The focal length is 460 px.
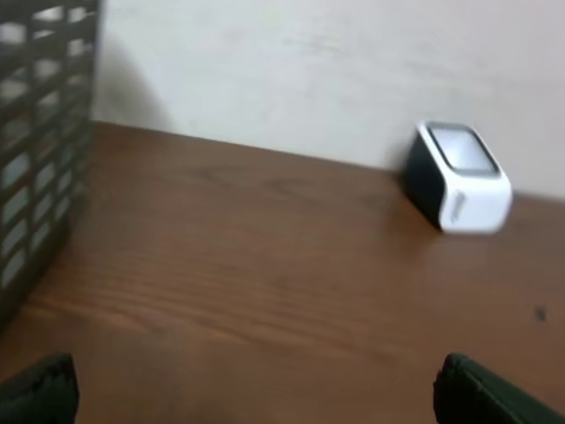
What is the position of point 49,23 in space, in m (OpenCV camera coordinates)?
(-0.121, -0.098, 0.227)

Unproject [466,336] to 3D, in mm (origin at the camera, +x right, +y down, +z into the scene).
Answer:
(150, 102, 381)

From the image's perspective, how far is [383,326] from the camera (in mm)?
370

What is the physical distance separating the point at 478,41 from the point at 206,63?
0.335 m

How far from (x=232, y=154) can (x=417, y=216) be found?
0.240 metres

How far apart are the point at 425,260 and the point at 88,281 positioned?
1.048 feet

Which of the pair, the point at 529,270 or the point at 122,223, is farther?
the point at 529,270

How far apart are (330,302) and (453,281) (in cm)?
14.0

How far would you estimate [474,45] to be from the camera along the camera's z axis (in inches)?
22.44

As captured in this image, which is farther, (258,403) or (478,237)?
(478,237)

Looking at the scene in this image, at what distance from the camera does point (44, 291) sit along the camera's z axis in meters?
0.322

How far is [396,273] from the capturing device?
1.434 feet

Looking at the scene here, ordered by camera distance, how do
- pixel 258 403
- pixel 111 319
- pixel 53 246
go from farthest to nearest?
pixel 53 246 → pixel 111 319 → pixel 258 403

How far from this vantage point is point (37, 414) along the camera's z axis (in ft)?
0.258

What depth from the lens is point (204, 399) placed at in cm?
27.7

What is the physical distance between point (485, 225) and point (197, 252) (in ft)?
1.099

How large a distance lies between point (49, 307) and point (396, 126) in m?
0.477

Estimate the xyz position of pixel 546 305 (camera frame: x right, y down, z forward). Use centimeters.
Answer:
(24.9, 8.9, 44.4)

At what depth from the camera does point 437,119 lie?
0.616 m

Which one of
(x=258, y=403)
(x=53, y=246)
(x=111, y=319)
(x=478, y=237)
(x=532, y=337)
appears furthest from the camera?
(x=478, y=237)

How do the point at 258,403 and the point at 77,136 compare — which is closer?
the point at 258,403

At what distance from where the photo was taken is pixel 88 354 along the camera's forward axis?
0.285 metres

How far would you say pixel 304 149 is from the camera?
0.629 metres
